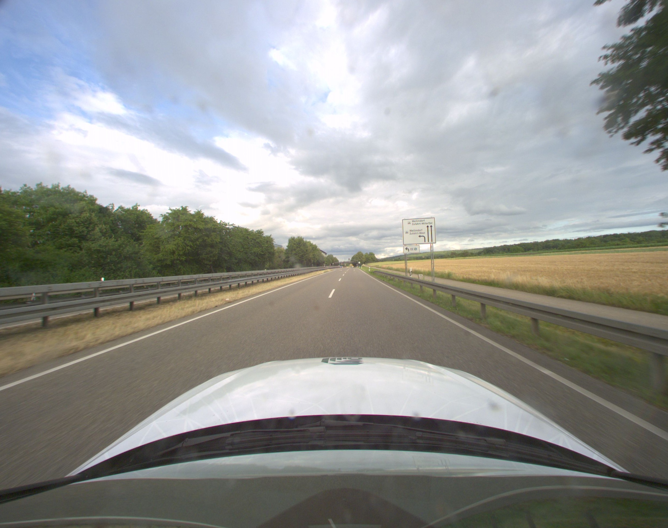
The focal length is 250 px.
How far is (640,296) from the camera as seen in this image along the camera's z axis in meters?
11.2

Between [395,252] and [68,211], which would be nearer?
[395,252]

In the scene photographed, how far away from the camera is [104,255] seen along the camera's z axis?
2184 centimetres

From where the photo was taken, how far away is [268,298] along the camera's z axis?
11546mm

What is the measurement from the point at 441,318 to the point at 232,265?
4429cm

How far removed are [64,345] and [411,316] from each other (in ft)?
24.5

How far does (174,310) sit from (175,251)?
83.0 ft

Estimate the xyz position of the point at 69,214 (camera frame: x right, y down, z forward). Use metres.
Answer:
(-32.51, -5.71, 30.17)

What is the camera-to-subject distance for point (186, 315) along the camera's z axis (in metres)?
7.72

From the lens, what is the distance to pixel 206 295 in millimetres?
13564

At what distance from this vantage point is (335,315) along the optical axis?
734 centimetres

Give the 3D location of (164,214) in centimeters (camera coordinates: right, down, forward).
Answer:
(-2066, -561, 2962)

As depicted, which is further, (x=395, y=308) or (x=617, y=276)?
(x=617, y=276)

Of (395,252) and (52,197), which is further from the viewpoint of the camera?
(52,197)

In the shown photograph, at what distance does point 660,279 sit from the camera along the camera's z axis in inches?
551

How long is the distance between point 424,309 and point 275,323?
4.70 m

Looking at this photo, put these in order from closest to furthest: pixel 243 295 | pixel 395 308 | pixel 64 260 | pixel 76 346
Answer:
pixel 76 346, pixel 395 308, pixel 243 295, pixel 64 260

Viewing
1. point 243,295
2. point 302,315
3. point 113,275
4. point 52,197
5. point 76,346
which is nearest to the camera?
point 76,346

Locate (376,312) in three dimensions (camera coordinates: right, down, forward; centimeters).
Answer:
(117, 152, 771)

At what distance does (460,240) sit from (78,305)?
20.2m

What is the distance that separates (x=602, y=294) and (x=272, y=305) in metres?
16.3

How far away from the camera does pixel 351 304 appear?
958 centimetres

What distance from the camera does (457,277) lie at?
29.5m
